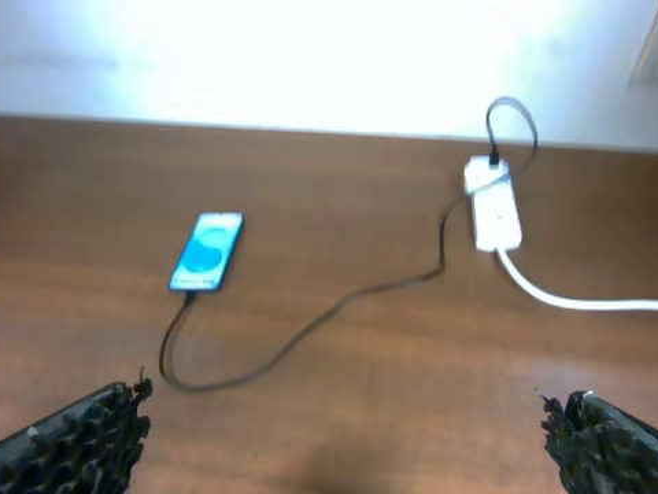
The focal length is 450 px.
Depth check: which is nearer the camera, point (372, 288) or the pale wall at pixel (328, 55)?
point (372, 288)
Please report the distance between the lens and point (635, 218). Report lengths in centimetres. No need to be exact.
68
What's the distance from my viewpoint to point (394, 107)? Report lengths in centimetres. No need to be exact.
87
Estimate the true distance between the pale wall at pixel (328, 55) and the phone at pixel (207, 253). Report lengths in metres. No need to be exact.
0.43
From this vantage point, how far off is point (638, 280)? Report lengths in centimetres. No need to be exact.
60
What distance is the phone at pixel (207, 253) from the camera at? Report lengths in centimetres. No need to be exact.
69
